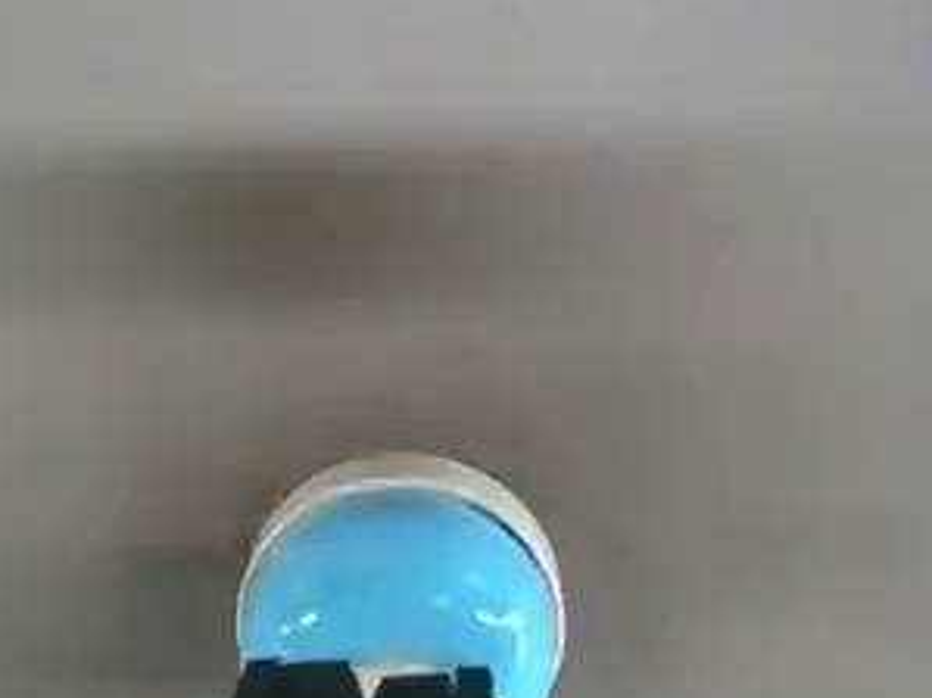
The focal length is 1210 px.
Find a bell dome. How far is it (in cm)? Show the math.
Position in the image: (400, 590)
Edge pixels: (266, 532), (563, 643)
Size in pixels = sqrt((563 - 266)**2 + (643 - 532)**2) = 317 px
Real size ~ 5.9 cm
Depth = focal length * real size / size in pixels = 1210 * 5.9 / 317 = 22.5 cm
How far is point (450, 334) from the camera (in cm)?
22.4
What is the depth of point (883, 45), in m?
0.212
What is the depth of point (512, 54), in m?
0.212
